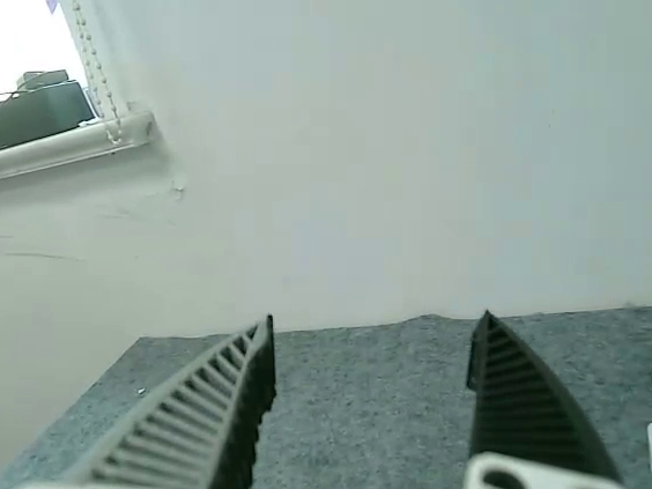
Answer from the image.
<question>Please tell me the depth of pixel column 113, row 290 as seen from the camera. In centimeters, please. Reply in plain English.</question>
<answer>In camera coordinates, pixel column 113, row 290 has a depth of 64.1 centimetres.</answer>
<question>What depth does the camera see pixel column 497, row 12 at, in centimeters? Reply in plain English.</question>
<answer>The scene depth at pixel column 497, row 12 is 42.2 centimetres.</answer>
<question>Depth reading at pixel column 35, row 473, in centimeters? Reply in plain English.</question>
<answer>Judging by eye, pixel column 35, row 473 is 46.3 centimetres from the camera.</answer>
